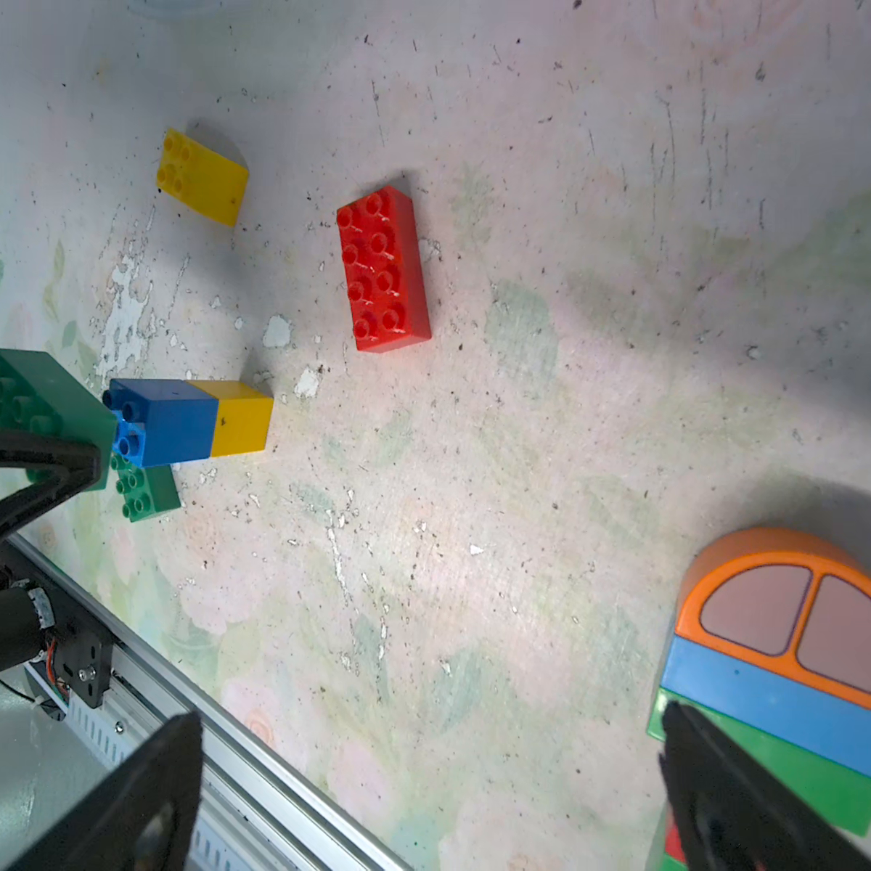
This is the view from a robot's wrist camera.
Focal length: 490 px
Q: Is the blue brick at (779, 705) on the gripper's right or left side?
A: right
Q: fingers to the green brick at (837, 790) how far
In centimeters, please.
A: 14.8
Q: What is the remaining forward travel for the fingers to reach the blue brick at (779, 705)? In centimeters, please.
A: 4.5
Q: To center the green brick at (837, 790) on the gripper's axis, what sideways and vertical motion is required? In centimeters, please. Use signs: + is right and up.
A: 12.8, -6.7
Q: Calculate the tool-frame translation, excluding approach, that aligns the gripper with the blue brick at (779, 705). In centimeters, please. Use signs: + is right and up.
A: 11.4, -5.0
